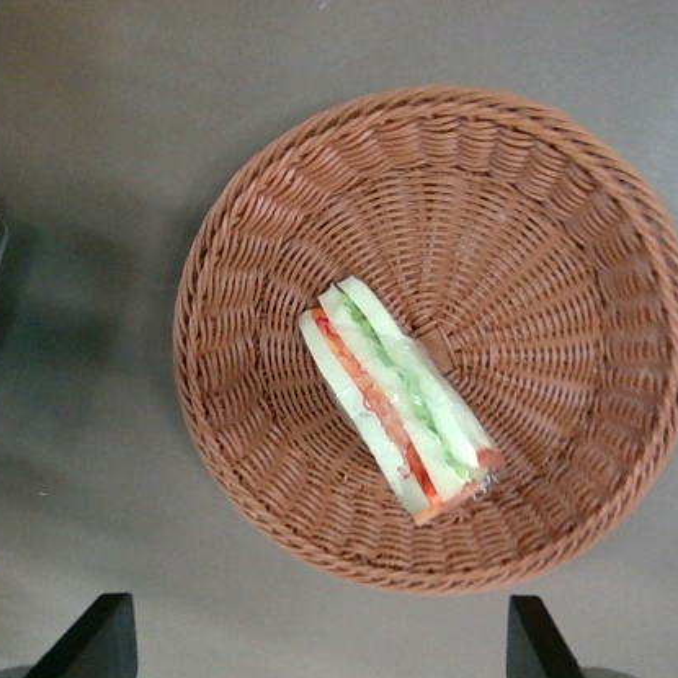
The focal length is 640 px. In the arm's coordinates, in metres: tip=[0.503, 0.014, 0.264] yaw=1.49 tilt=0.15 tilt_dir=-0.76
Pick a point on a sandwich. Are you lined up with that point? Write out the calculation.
Sandwich: pixel (397, 397)
Going straight down, the gripper lands at: (377, 413)
Gap right in the image ≈ 0.010 m
Gap up in the image ≈ 0.008 m
Image right, in the arm's axes = (cos(yaw), sin(yaw)) = (cos(1.49), sin(1.49)) = (0.081, 0.997)
Image up, in the arm's axes = (-sin(yaw), cos(yaw)) = (-0.997, 0.081)
Move = gap right * image right + gap up * image up = 0.010 * (0.081, 0.997) + 0.008 * (-0.997, 0.081) = (-0.007, 0.011) m
Goal = tip + move = (0.503, 0.014) + (-0.007, 0.011) = (0.496, 0.025) m
Length of the move = sqrt((-0.007)^2 + 0.011^2) = 0.013 m
Lined up (within 0.02 m)? 0.013 < 0.02, so yes
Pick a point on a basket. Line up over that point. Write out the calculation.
Basket: pixel (598, 245)
Going straight down, the gripper lands at: (377, 413)
Gap right in the image ≈ 0.121 m
Gap up in the image ≈ 0.080 m
Image right, in the arm's axes = (cos(yaw), sin(yaw)) = (cos(1.49), sin(1.49)) = (0.081, 0.997)
Image up, in the arm's axes = (-sin(yaw), cos(yaw)) = (-0.997, 0.081)
Move = gap right * image right + gap up * image up = 0.121 * (0.081, 0.997) + 0.080 * (-0.997, 0.081) = (-0.070, 0.127) m
Goal = tip + move = (0.503, 0.014) + (-0.070, 0.127) = (0.433, 0.141) m
Length of the move = sqrt((-0.070)^2 + 0.127^2) = 0.145 m
Lined up before moving (within 0.02 m)? 0.145 >= 0.02, so no
